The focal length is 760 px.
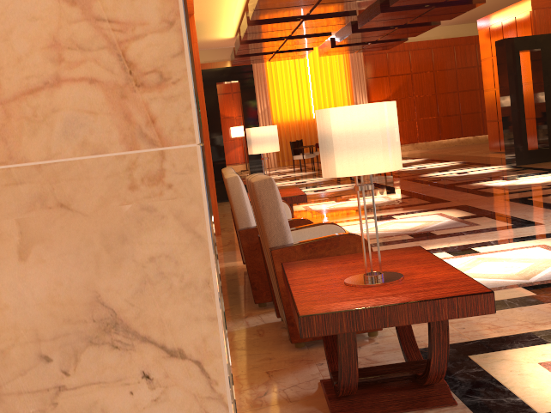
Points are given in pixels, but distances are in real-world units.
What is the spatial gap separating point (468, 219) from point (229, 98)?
59.3 feet

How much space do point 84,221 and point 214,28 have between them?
19.8 m

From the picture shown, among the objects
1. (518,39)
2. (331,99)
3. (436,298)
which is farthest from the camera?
(331,99)

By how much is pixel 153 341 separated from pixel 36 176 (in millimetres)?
411

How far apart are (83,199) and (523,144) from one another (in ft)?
46.9

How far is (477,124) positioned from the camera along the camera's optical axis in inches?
1045

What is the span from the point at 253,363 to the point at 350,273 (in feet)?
3.09

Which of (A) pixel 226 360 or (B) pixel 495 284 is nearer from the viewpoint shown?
(A) pixel 226 360

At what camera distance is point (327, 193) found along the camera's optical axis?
13.6 m

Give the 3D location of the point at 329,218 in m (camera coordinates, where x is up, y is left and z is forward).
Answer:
(-0.16, -0.70, 9.93)

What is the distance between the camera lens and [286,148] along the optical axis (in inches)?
1018

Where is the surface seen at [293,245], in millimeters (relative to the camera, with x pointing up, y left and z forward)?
(-213, -100, 4118)

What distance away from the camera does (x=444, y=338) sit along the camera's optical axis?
2.94 m

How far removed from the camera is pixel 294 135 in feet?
85.0

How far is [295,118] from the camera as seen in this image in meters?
25.8

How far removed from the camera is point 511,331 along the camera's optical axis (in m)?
4.05

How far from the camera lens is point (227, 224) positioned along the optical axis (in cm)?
1059

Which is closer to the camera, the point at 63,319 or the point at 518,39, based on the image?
the point at 63,319

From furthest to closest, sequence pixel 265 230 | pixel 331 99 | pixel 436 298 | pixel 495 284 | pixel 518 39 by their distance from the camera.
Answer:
pixel 331 99 > pixel 518 39 > pixel 495 284 > pixel 265 230 > pixel 436 298

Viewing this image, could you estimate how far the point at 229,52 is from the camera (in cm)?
2556

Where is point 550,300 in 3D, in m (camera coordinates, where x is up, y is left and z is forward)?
(-0.57, -1.67, 4.60)

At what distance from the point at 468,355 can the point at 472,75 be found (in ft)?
78.7

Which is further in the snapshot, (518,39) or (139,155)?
(518,39)
